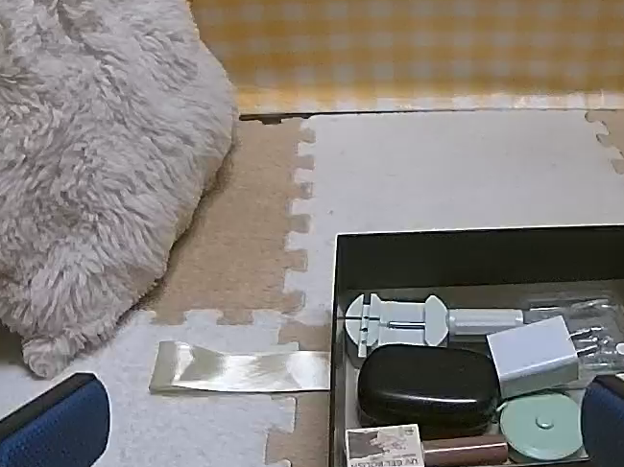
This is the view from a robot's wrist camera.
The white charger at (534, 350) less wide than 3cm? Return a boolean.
False

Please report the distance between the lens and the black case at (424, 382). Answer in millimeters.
379

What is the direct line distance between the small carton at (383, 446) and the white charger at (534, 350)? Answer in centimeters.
9.9

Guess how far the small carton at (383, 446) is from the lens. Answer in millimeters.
356

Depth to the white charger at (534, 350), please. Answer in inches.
15.1

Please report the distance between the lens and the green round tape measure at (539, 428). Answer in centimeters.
36.7

